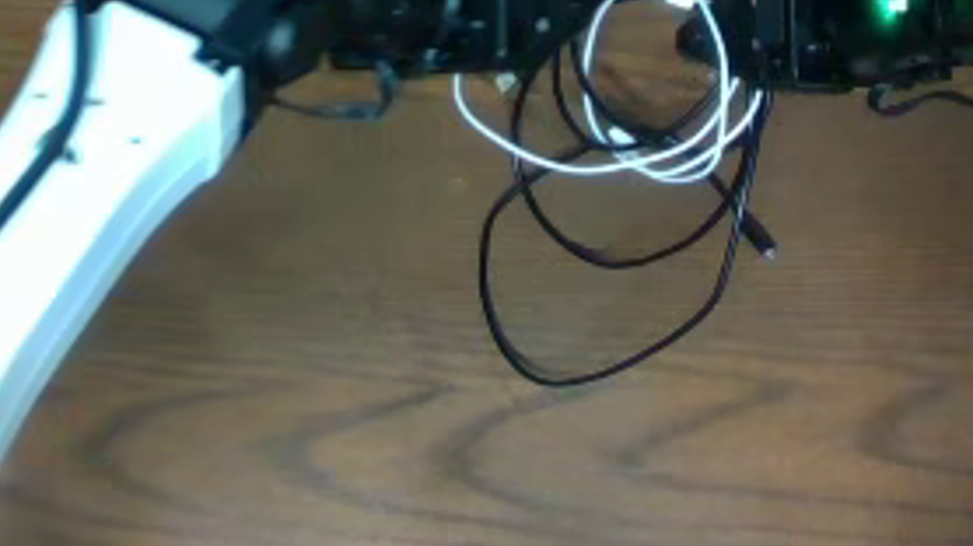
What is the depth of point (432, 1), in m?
0.650
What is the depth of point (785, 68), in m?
0.739
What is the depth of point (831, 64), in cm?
75.3
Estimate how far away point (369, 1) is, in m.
0.628
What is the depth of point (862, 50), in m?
0.741
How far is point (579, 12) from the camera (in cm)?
72.5
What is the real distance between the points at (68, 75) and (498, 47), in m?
0.211
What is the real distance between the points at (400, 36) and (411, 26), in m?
0.006
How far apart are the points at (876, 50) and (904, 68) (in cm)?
1.6
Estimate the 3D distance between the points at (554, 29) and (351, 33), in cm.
11.7
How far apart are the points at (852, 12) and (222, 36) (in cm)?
35.6
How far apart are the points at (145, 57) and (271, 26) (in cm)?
4.6
